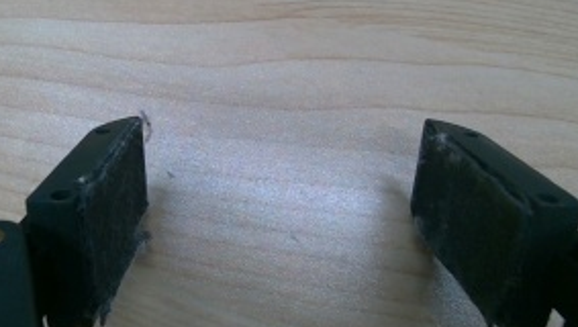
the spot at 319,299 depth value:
0.097 m
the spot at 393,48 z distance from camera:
0.127 m
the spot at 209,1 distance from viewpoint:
0.129 m
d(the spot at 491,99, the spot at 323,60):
0.045 m
